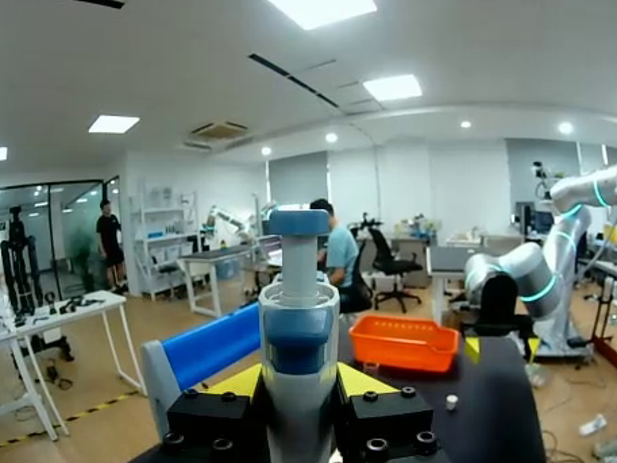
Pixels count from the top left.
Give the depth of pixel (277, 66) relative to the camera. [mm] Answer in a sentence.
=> In this image, the depth of pixel (277, 66) is roughly 2456 mm.
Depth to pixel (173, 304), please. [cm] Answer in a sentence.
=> From where the picture was taken, pixel (173, 304) is about 380.8 cm away.
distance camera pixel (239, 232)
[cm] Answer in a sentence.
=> From the viewpoint of this photo, pixel (239, 232) is 310.2 cm away.
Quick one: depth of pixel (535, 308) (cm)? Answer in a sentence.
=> The range from the camera to pixel (535, 308) is 47.4 cm.
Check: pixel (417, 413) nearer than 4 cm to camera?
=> no
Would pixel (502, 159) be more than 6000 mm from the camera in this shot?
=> no
